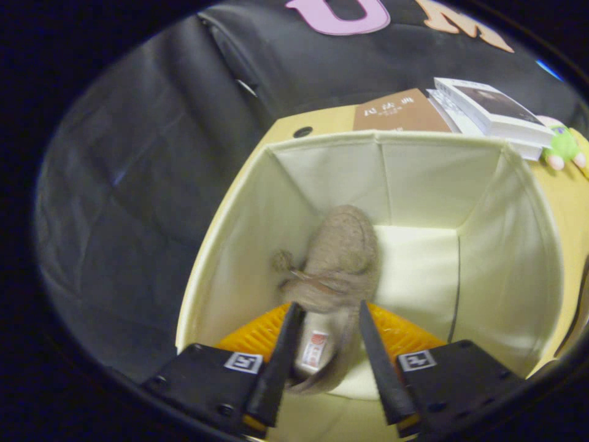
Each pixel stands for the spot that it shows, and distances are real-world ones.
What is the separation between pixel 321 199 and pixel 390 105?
1.000ft

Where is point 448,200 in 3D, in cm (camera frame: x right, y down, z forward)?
(14.2, -2.4, 14.8)

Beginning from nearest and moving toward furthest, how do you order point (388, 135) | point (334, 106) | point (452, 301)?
point (388, 135), point (452, 301), point (334, 106)

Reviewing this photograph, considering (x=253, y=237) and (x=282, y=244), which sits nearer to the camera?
(x=253, y=237)

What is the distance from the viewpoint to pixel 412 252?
0.201m

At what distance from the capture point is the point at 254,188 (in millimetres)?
163

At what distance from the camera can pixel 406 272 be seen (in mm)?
195

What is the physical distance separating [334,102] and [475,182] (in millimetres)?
677

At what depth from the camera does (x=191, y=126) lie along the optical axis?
514 mm

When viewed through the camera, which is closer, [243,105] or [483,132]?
[483,132]

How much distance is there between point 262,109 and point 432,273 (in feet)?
2.744

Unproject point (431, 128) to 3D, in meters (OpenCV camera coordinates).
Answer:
(0.188, -0.160, 0.213)

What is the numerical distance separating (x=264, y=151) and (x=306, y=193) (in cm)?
7.9

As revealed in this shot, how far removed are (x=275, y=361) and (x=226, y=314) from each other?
0.074m

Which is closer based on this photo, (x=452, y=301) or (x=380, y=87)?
(x=452, y=301)

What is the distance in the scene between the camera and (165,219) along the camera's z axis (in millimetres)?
516

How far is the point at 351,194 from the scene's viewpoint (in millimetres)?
201

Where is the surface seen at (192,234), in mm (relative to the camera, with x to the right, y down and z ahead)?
(-340, 47, 604)

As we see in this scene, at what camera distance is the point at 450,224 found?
7.08 inches

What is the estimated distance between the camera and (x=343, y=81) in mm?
522

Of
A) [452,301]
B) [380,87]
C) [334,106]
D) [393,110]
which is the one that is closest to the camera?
[452,301]

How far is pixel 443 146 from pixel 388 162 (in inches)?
1.90

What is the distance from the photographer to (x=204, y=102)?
0.514 meters
